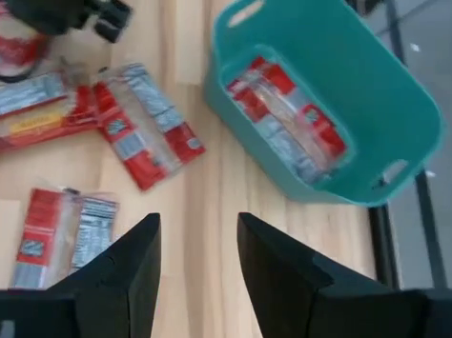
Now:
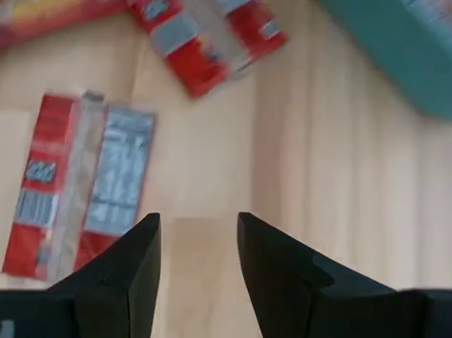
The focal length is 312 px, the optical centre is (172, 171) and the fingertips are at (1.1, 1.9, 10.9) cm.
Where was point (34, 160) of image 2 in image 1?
[28, 239]
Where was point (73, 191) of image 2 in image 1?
[58, 262]
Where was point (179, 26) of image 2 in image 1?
[133, 140]
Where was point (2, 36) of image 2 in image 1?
[1, 146]
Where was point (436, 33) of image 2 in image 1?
[283, 158]
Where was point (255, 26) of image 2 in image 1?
[184, 140]
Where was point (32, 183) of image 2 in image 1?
[26, 257]
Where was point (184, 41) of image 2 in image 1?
[137, 151]
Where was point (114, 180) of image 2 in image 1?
[88, 252]
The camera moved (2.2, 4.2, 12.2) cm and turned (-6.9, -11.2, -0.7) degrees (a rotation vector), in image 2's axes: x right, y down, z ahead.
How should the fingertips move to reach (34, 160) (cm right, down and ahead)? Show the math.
In image 1: (28, 239)
Lens distortion: small
With the camera's turn undone = (28, 239) rotated by (6.9, 11.2, 0.7) degrees = (98, 196)
Disparity in x = 98 - 34 = 64 px
Pixels from centre = 98 - 172 = -74 px
Depth = (focal length × move right - pixels from centre × move ahead) / disparity = (312 × 2.2 - (-74) × 12.2) / 64 = (686.4 - (-902.8)) / 64 = 1589.2 / 64 = 24.8 cm
Right of the camera = (x - centre x) × depth / focal length = (34 - 172) × 24.8 / 312 = -11.0 cm
Down from the camera = (y - centre y) × depth / focal length = (160 - 171) × 24.8 / 312 = -0.9 cm
Offset = (right, down, depth) - fingertips = (-11.0, -0.9, 24.8) - (1.1, 1.9, 10.9) = (-12.1, -2.8, 13.9) cm
Between the fingers? no
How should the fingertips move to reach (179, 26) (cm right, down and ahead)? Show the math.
In image 1: (133, 140)
Lens distortion: small
With the camera's turn undone = (133, 140) rotated by (6.9, 11.2, 0.7) degrees = (195, 101)
Disparity in y = 101 - 26 = 75 px
Pixels from centre = 101 - 171 = -70 px
Depth = (focal length × move down - pixels from centre × move ahead) / disparity = (312 × 4.2 - (-70) × 12.2) / 75 = (1310.4 - (-854)) / 75 = 2164.4 / 75 = 28.9 cm
Right of the camera = (x - centre x) × depth / focal length = (179 - 172) × 28.9 / 312 = 0.6 cm
Down from the camera = (y - centre y) × depth / focal length = (26 - 171) × 28.9 / 312 = -13.4 cm
Offset = (right, down, depth) - fingertips = (0.6, -13.4, 28.9) - (1.1, 1.9, 10.9) = (-0.5, -15.3, 18.0) cm
Between the fingers? no
